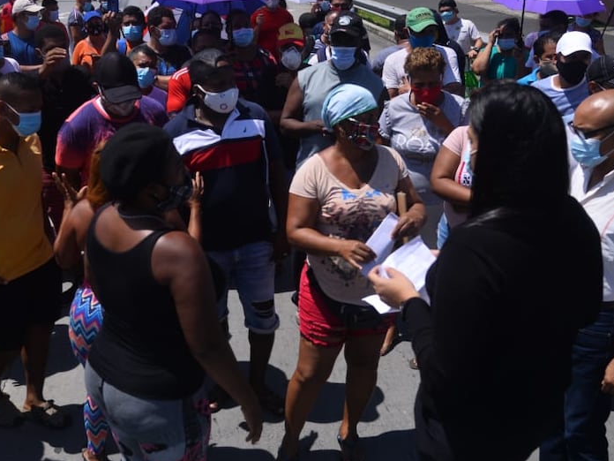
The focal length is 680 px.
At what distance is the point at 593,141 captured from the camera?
2717 millimetres

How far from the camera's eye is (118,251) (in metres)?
2.08

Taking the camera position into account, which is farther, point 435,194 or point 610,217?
point 435,194

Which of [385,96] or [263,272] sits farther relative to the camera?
[385,96]

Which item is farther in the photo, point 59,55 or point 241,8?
point 241,8

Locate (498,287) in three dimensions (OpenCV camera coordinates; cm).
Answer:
(51, 15, 188)

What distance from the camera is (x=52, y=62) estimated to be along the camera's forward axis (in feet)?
16.4

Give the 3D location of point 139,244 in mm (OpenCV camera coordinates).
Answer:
(-514, 43, 2050)

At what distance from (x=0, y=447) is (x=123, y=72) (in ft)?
6.97

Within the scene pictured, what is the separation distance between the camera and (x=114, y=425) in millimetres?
2310

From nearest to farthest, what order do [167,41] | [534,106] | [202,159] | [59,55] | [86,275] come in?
1. [534,106]
2. [86,275]
3. [202,159]
4. [59,55]
5. [167,41]

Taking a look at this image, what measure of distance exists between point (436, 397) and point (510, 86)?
3.13 ft

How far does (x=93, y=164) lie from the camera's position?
96.1 inches

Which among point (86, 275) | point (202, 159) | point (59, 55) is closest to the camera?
point (86, 275)

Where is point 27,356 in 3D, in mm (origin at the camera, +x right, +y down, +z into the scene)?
(-1514, 684, 3595)

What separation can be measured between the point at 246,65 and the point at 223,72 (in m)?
2.16

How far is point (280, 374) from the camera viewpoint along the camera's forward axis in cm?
428

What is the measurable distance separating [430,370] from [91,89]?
12.8 ft

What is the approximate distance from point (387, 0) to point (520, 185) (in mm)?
30448

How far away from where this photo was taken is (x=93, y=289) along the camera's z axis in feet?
7.27

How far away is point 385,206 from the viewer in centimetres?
306

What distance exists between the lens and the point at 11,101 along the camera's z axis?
307 centimetres

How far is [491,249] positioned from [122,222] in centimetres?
110
